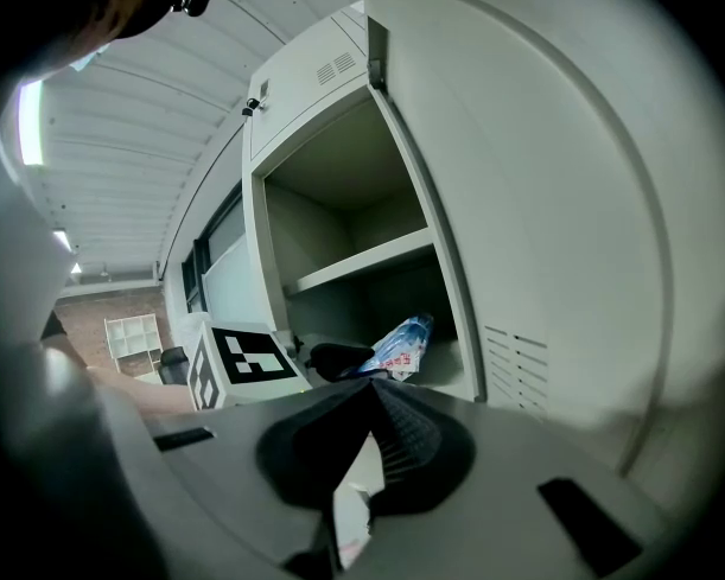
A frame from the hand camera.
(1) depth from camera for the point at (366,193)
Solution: 0.494 m
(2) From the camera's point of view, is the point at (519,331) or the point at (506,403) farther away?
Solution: the point at (506,403)
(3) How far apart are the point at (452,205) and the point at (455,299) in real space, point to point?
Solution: 0.080 m
